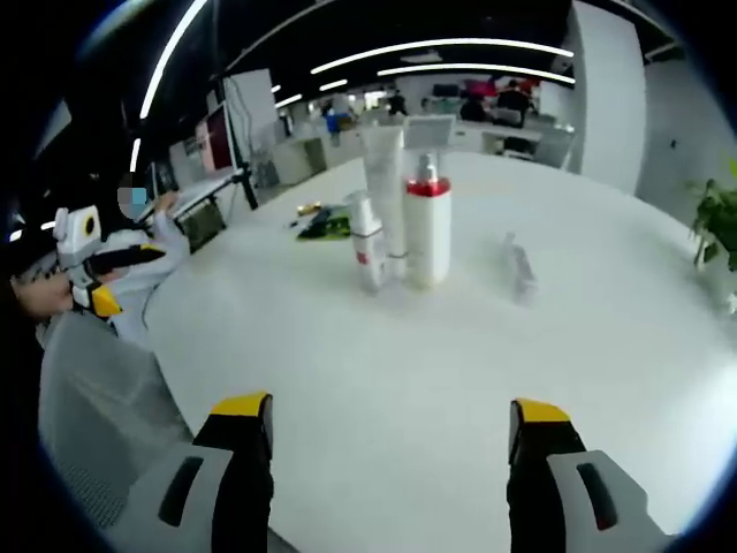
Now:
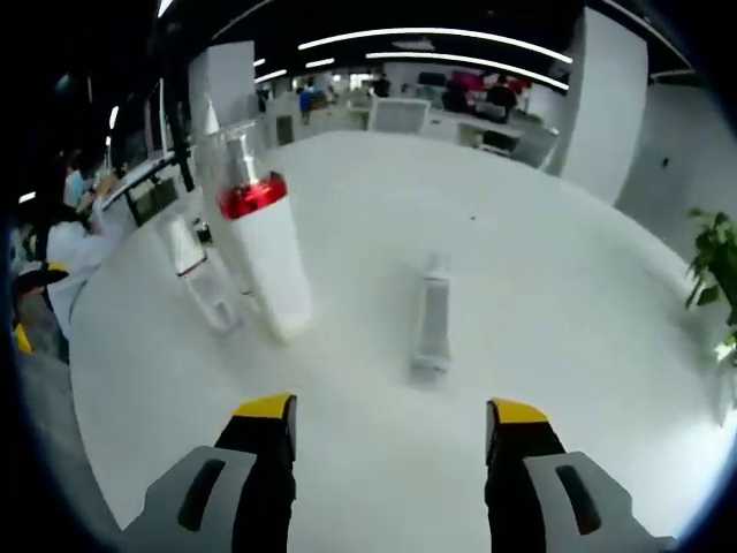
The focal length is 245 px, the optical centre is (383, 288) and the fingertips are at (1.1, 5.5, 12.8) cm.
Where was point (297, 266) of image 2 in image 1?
[448, 235]
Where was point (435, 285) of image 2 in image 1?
[516, 247]
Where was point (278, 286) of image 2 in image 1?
[437, 250]
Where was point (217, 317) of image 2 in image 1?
[378, 276]
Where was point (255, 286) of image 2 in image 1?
[426, 245]
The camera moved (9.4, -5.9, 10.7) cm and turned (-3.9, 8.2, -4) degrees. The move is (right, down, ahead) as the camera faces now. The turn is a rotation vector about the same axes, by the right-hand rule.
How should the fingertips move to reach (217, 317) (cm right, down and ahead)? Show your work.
In image 1: (378, 276)
Lens distortion: too large to triangulate
Estimated depth ≈ 17.0 cm
Right of the camera ≈ -14.0 cm
Down from the camera ≈ 2.4 cm
From the fingertips = (right, down, depth) - fingertips = (-14.0, 2.4, 17.0) - (1.1, 5.5, 12.8) = (-15.1, -3.1, 4.2) cm
Would the fingertips close on that exact spot? no
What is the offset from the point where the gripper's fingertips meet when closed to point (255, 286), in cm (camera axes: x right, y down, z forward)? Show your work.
In image 1: (426, 245)
Lens distortion: too large to triangulate
Estimated depth ≈ 14.2 cm
Right of the camera ≈ -8.2 cm
Down from the camera ≈ -0.2 cm
From the fingertips = (right, down, depth) - fingertips = (-8.2, -0.2, 14.2) - (1.1, 5.5, 12.8) = (-9.3, -5.7, 1.4) cm
Would the fingertips close on that exact spot? no
